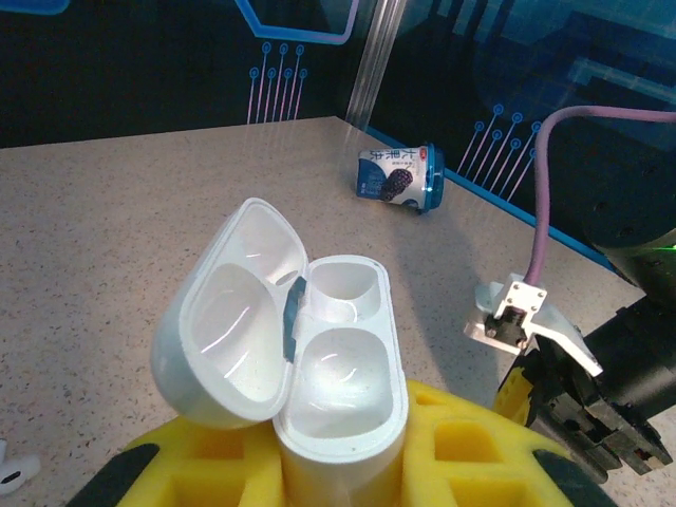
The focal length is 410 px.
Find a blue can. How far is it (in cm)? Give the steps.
Location: (405, 176)
Opposite edges: (358, 175), (442, 178)
Apparent size = sqrt((442 - 358)^2 + (178 - 175)^2) = 84 px
Physical size ≈ 11.2 cm
Depth = focal length * physical size / apparent size = 410 * 11.2 / 84 = 54.7 cm
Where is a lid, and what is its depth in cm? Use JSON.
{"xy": [222, 354], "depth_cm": 5.9}
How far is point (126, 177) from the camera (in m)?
0.48
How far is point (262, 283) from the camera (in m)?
0.08
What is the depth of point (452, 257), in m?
0.52
